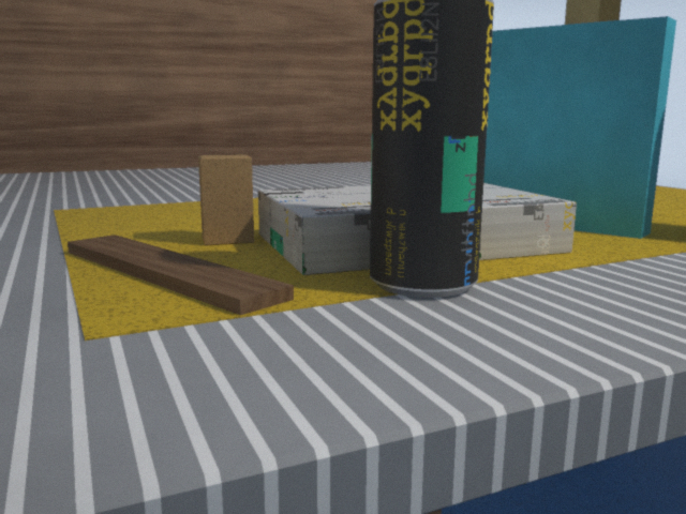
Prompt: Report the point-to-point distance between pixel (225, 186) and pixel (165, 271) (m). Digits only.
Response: 0.10

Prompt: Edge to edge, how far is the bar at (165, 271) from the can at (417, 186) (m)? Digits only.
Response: 0.04

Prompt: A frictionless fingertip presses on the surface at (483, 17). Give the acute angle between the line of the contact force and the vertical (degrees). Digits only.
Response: 90

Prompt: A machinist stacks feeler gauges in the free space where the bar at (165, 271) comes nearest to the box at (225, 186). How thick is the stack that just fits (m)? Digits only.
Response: 0.04

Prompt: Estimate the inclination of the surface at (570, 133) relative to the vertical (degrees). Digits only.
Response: 0

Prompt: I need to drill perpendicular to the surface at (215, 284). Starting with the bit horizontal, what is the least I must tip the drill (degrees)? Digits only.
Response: 90

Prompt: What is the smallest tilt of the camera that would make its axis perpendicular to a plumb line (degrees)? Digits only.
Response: 13

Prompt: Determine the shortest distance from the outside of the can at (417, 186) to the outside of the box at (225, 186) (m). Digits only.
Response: 0.11

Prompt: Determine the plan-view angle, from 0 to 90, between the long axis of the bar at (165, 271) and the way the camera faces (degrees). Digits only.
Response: 47

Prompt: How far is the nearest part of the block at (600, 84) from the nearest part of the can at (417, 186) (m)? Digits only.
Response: 0.16

